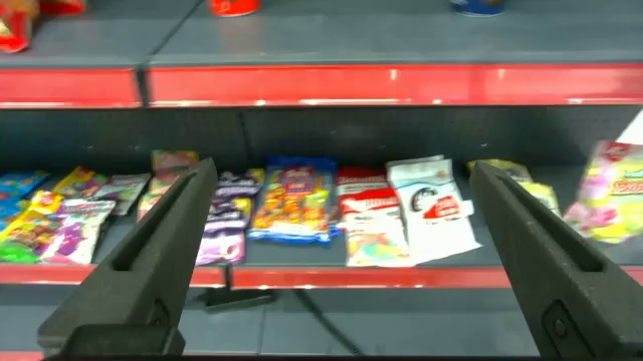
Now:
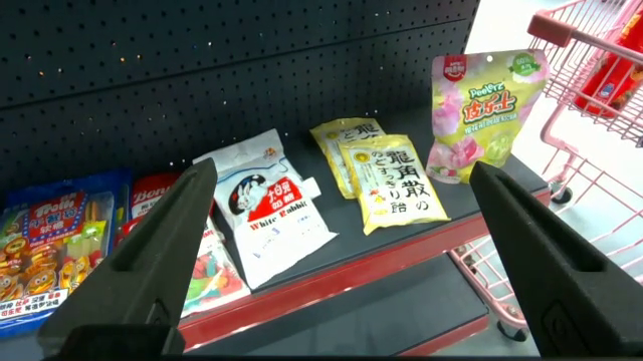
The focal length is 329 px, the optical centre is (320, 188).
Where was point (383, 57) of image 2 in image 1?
[549, 121]
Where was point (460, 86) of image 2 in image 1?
[617, 165]
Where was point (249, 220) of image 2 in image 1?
[423, 217]
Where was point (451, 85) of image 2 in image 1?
[609, 163]
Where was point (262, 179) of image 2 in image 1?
[435, 192]
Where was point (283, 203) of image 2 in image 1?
[448, 213]
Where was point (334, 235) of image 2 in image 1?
[479, 245]
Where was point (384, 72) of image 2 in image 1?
[545, 132]
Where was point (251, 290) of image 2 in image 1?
[415, 264]
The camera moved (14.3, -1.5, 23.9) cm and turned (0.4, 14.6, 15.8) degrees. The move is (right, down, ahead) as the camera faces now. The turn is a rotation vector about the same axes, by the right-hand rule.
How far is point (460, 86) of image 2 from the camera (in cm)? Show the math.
Match in image 1: (617, 165)
Lens distortion: small
Without the rotation = (617, 165) rotated by (-0.4, -14.6, -15.8) degrees = (478, 114)
Disparity in y = 114 - 86 = 28 px
Pixels from centre = 114 - 188 = -74 px
Depth = (focal length * move down - pixels from centre * move ahead) / disparity = (329 * (-1.5) - (-74) * 23.9) / 28 = (-493.5 - (-1768.6)) / 28 = 1275.1 / 28 = 45.5 cm
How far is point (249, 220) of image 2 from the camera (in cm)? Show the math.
Match in image 1: (423, 217)
Lens distortion: small
Without the rotation = (423, 217) rotated by (-0.4, -14.6, -15.8) degrees = (341, 201)
Disparity in x = 341 - 249 = 92 px
Pixels from centre = 341 - 320 = 21 px
Depth = (focal length * move right - pixels from centre * move ahead) / disparity = (329 * 14.3 - 21 * 23.9) / 92 = (4704.7 - 501.9) / 92 = 4202.8 / 92 = 45.7 cm
